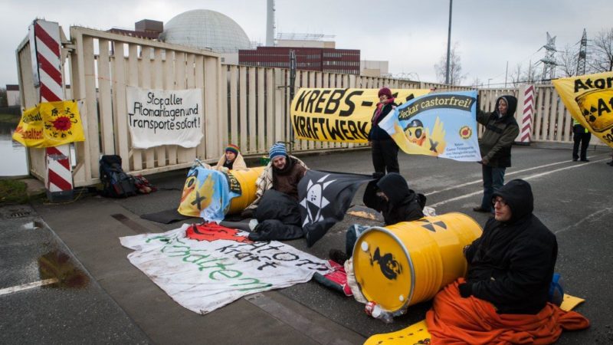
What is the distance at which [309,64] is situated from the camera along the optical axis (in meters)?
65.9

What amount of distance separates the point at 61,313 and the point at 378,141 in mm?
5293

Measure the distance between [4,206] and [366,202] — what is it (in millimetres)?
6547

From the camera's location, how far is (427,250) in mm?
3492

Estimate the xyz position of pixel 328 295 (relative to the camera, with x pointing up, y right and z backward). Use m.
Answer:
(-1.17, 0.21, -4.12)

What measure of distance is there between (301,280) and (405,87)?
14.9 metres

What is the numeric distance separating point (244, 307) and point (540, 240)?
2462mm

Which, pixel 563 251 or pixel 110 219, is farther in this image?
pixel 110 219

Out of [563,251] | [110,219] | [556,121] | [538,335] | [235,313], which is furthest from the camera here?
[556,121]

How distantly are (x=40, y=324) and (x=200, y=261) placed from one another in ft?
5.57

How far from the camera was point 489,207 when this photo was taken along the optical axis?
7059mm

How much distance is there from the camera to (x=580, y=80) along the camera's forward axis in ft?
19.5

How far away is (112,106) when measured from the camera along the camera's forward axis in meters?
9.02

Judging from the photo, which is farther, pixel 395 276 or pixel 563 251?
pixel 563 251

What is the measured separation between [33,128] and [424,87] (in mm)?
15126

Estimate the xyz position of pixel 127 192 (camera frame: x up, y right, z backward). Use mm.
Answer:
(-390, -3434, -8344)

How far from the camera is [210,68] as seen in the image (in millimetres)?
10797

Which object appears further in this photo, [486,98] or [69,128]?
[486,98]

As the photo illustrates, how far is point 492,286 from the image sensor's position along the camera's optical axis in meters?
3.18

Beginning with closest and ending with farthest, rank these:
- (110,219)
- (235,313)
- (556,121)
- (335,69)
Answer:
(235,313), (110,219), (556,121), (335,69)

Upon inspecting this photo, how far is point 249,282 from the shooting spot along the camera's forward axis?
435 cm

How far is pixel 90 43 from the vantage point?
329 inches

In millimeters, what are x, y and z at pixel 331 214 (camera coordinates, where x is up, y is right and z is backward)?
(-479, 285, -4984)
